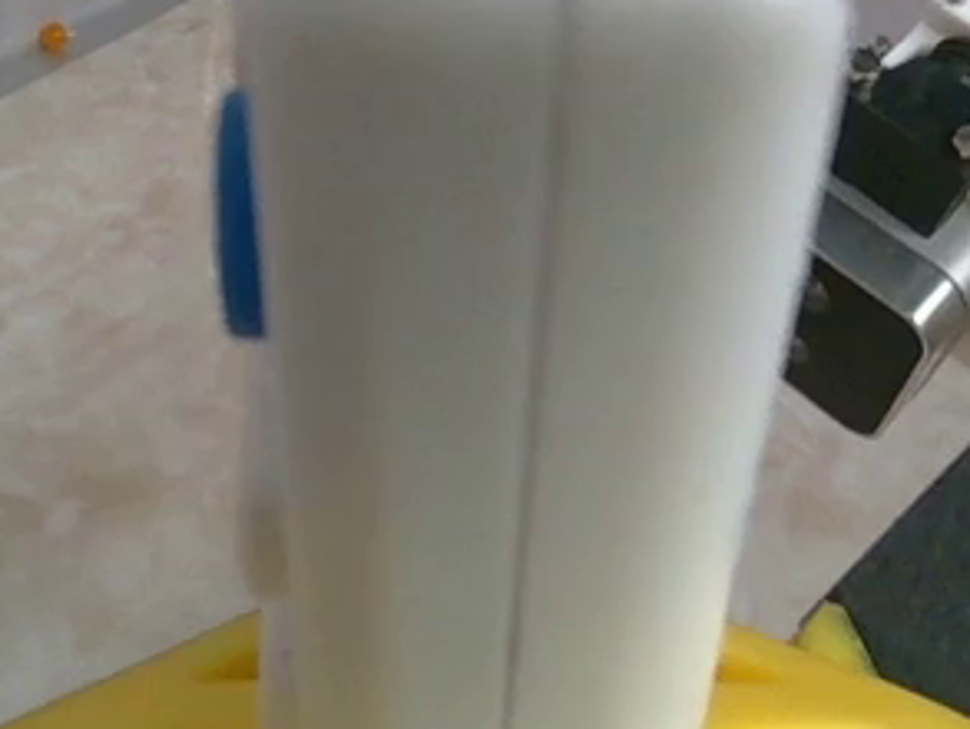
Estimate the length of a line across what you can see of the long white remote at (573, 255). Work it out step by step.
Real size ≈ 1.8 cm
Edges: (263, 255), (802, 255)
Size in the image = 802 - 263 = 539 px
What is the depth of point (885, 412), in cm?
20.5
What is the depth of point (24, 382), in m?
0.53
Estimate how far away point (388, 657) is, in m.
0.05
